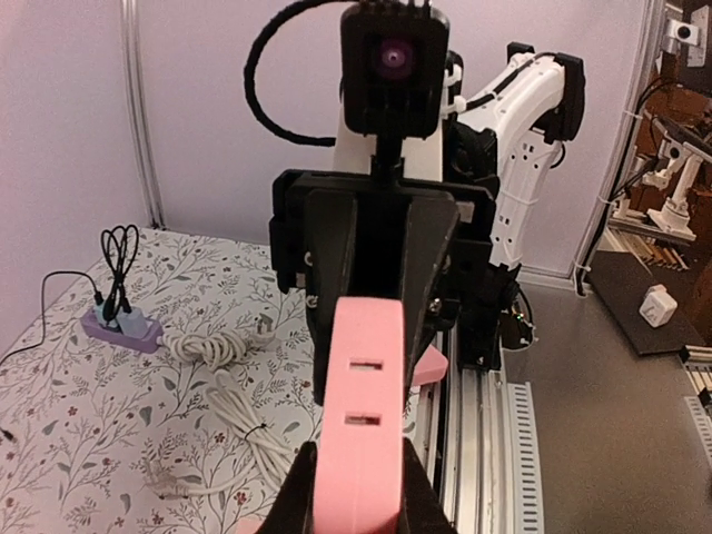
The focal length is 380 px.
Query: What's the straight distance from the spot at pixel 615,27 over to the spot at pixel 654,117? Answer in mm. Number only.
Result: 233
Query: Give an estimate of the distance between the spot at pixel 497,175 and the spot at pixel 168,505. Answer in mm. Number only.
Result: 491
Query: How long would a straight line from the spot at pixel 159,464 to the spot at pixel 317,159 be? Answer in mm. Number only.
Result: 608
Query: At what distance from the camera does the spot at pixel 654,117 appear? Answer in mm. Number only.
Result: 582
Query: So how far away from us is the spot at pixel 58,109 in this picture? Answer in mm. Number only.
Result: 526
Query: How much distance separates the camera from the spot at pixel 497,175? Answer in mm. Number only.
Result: 302
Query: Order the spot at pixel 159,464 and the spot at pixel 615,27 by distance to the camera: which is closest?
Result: spot at pixel 159,464
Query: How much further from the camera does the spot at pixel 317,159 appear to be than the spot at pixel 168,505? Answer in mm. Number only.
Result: 406
